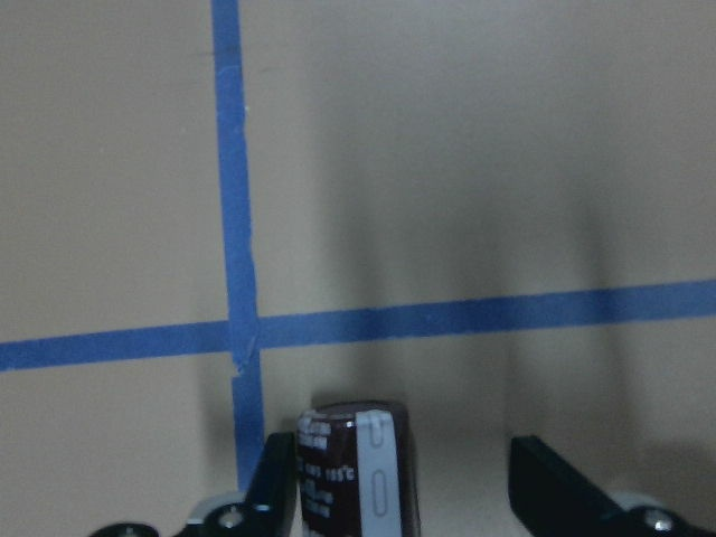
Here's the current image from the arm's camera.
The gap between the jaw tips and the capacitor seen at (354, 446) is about 0.043 metres.
